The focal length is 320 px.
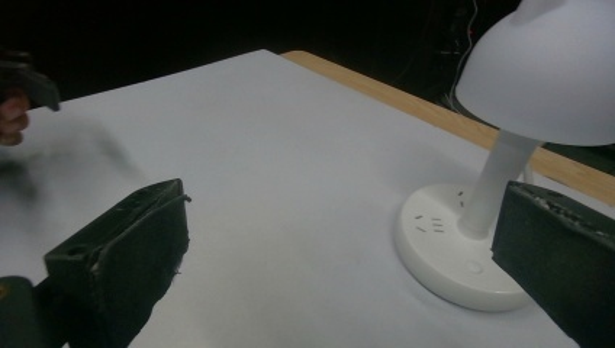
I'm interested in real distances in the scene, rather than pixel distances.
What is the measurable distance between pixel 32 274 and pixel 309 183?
250mm

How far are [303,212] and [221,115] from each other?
21.7 centimetres

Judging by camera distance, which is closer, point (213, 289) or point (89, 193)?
point (213, 289)

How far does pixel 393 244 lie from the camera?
11.06 inches

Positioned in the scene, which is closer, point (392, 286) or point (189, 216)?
point (392, 286)

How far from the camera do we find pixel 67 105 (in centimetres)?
45.5

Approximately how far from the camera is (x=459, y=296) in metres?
0.226

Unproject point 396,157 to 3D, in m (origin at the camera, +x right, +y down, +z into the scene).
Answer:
(0.108, -0.020, 0.380)

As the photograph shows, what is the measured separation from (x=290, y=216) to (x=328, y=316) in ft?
0.335

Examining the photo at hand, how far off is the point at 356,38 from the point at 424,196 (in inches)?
53.18

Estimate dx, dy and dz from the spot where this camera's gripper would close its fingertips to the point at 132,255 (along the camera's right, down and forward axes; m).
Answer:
(-0.045, 0.010, -0.048)

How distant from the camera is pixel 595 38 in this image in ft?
0.469

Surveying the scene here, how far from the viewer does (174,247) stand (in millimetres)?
78

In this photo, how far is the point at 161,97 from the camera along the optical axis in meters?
0.480

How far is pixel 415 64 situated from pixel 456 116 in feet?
4.190

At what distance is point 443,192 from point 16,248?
0.378 meters

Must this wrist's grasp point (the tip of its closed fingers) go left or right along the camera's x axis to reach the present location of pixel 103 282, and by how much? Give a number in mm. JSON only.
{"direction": "left", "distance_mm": 46}

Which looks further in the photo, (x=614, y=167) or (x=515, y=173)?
(x=614, y=167)

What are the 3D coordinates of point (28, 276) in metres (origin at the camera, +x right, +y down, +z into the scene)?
(-0.221, 0.082, 0.249)

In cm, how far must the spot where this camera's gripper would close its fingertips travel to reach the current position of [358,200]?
21.6

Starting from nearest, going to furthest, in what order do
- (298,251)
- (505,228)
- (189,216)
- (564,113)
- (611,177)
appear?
(505,228)
(564,113)
(298,251)
(189,216)
(611,177)

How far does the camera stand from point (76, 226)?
288 millimetres

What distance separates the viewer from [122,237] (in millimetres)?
61

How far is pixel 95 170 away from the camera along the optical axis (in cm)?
34.8

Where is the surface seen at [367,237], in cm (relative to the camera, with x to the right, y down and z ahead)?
(5.5, 5.8, 28.7)

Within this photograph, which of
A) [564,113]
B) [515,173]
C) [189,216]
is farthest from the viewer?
[189,216]

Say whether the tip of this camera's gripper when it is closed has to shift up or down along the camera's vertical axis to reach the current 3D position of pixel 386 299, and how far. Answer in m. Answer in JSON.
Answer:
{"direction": "down", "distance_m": 0.090}
